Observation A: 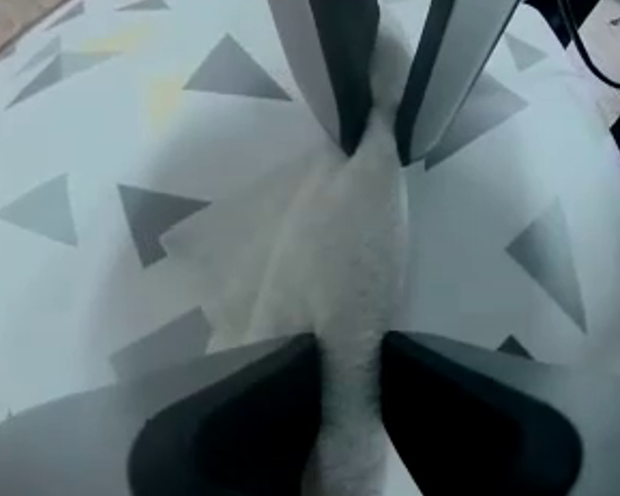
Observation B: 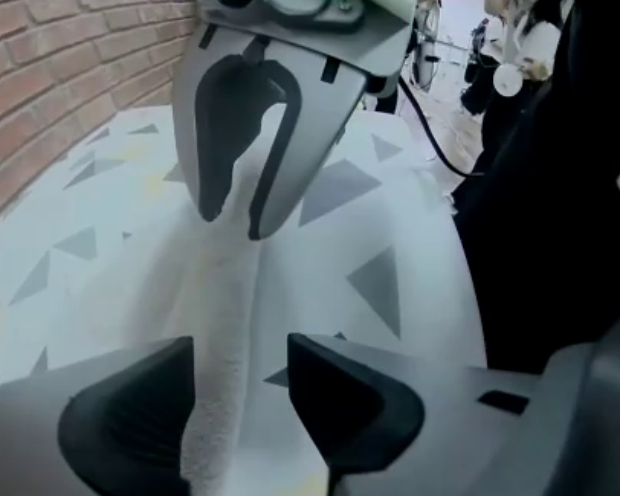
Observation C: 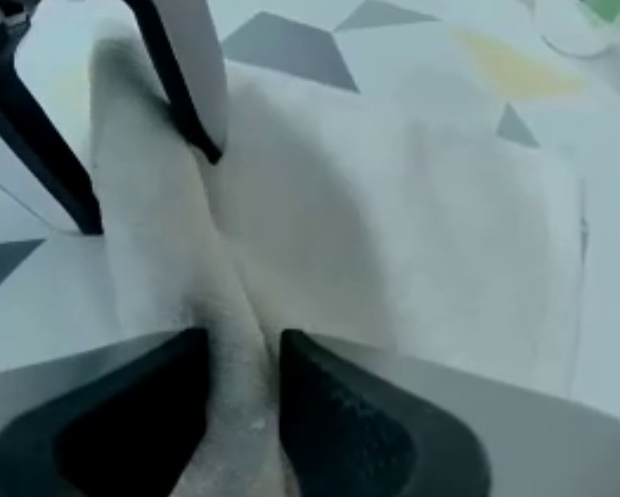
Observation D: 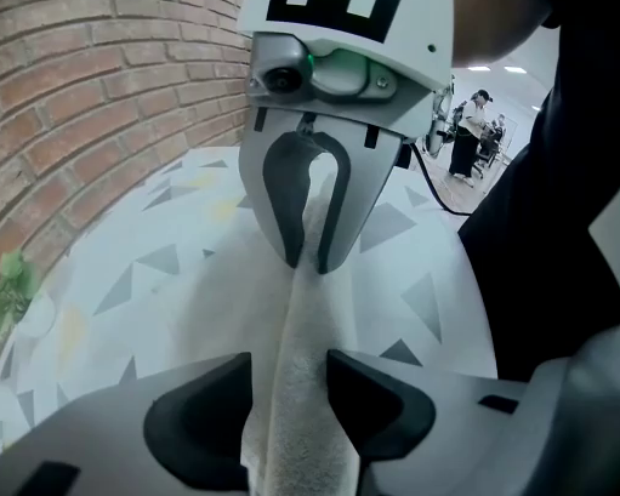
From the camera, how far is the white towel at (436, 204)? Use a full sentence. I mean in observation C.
The estimated depth of the white towel at (436, 204) from the camera is 16.1 centimetres.
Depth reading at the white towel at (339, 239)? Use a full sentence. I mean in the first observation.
From the lens, the white towel at (339, 239) is about 12.1 centimetres away.
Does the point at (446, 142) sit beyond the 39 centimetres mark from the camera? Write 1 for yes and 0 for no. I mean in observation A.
0
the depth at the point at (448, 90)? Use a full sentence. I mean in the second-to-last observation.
The point at (448, 90) has a depth from the camera of 19.1 centimetres.
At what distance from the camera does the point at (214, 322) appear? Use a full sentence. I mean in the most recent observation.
The picture puts the point at (214, 322) at a depth of 13.2 centimetres.
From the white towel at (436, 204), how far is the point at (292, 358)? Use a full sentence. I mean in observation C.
The point at (292, 358) lies at a distance from the white towel at (436, 204) of about 9.4 centimetres.
